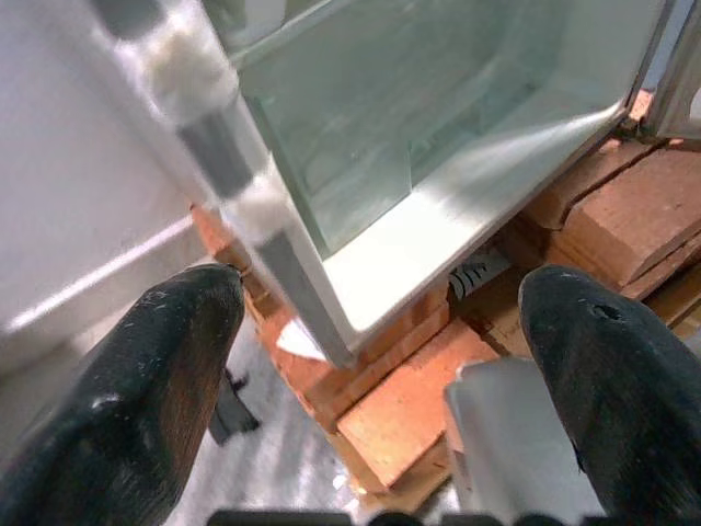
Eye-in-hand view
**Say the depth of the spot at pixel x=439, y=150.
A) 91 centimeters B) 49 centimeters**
B)

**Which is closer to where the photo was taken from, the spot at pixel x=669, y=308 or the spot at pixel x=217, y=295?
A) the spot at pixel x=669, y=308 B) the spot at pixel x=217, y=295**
B)

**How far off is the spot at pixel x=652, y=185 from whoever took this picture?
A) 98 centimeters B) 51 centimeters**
B)

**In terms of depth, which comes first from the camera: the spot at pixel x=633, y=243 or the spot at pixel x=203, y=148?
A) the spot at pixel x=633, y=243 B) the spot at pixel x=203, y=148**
B)

